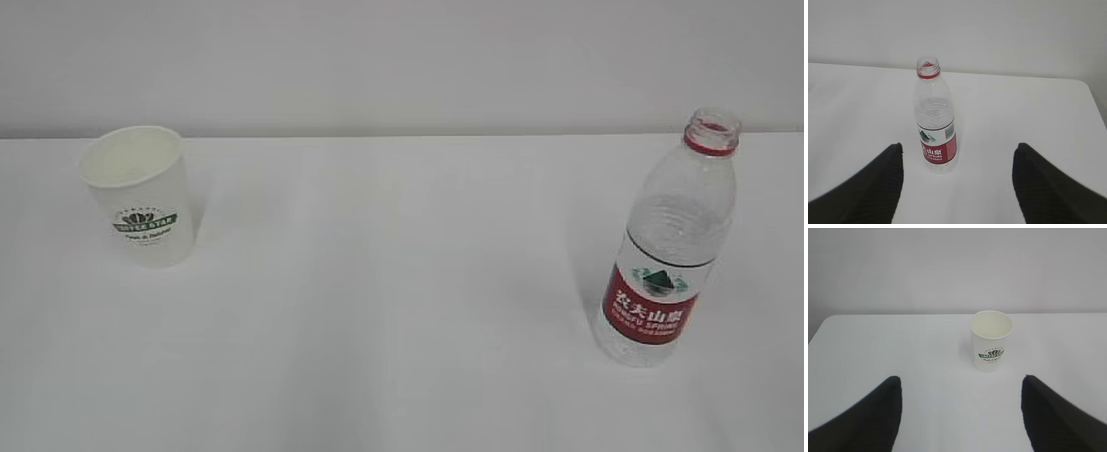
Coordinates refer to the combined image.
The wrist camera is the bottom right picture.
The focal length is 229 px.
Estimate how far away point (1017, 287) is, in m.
0.66
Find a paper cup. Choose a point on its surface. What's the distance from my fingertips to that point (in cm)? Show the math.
Where the fingertips would meet: pixel (961, 392), depth ≈ 12.0 cm
Paper cup: pixel (991, 340), depth ≈ 43.4 cm
Forward = object depth − fingertip depth = 43.4 − 12.0 = 31.4 cm
Right of the fingertips ≈ 6.1 cm
Down from the fingertips ≈ -1.7 cm
Total distance = √(forward² + right² + down²) = √(31.4² + 6.1² + (-1.7)²) = 32.0 cm
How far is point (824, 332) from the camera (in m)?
0.62
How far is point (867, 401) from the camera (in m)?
0.09
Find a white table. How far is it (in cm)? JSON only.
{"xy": [901, 349], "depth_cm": 57.3}
